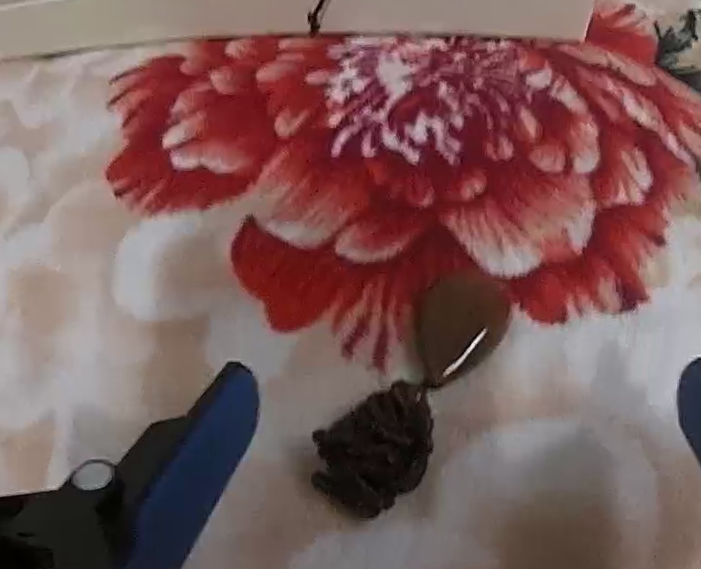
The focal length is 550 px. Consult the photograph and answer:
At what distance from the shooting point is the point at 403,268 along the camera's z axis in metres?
0.165

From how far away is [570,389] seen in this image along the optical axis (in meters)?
0.137

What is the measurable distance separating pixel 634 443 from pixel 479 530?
4.7 cm

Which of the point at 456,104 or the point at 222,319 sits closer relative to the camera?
the point at 222,319

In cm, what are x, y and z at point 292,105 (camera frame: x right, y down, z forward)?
(-2.5, -6.9, 20.8)

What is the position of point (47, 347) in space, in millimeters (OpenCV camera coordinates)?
(-98, 23, 156)

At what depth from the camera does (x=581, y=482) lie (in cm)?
12.2

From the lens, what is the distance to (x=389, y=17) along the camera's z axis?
0.230m

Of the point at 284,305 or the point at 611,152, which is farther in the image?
the point at 611,152

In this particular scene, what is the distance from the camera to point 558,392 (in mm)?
137

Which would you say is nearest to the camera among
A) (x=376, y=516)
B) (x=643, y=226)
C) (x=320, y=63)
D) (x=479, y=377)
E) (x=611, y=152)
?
(x=376, y=516)

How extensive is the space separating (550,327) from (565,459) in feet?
0.132

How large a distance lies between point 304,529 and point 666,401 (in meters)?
0.102

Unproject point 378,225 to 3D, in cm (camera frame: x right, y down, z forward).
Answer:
(0.9, -1.9, 17.5)

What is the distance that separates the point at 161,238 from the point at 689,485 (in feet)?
0.578

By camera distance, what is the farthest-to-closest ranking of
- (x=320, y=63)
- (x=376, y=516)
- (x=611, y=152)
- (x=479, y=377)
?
(x=320, y=63) > (x=611, y=152) > (x=479, y=377) > (x=376, y=516)

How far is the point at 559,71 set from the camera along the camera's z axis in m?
0.218

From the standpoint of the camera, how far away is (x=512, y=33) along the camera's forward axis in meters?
0.231

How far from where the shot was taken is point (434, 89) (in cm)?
20.8

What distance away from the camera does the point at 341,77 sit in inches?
8.45

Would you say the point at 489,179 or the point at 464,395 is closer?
the point at 464,395

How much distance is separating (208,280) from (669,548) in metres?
0.149

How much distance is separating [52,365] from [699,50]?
32.5 centimetres
